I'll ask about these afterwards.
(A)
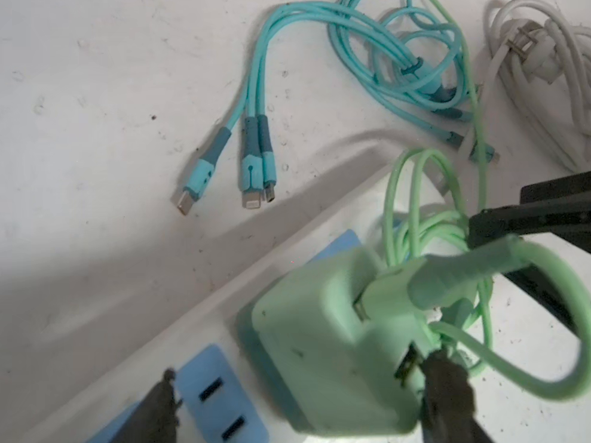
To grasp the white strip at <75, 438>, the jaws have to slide left.
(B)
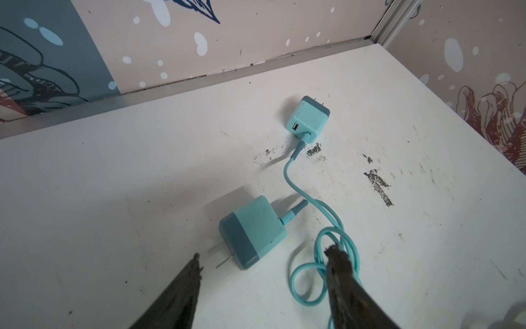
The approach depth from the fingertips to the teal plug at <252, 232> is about 1.9 inches.
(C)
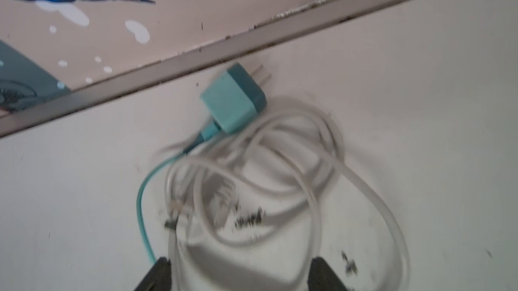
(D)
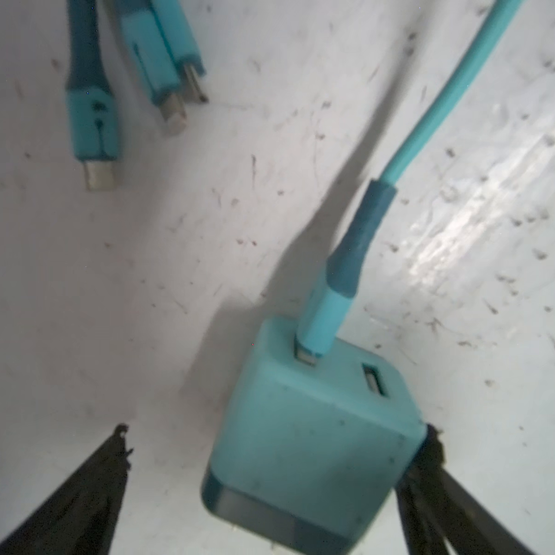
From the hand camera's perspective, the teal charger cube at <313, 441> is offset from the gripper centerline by 1.0 inches up.
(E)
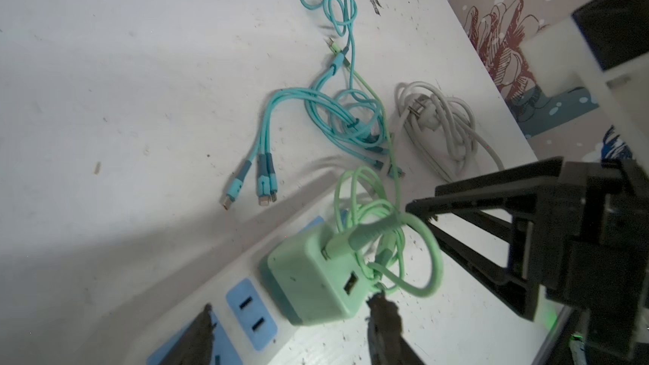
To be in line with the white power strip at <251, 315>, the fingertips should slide 0.8 inches to the left.
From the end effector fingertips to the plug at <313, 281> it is 1.4 inches.
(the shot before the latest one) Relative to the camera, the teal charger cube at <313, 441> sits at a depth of 2.7 inches.
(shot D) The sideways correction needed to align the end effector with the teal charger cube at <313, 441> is 0.5 inches to the right.
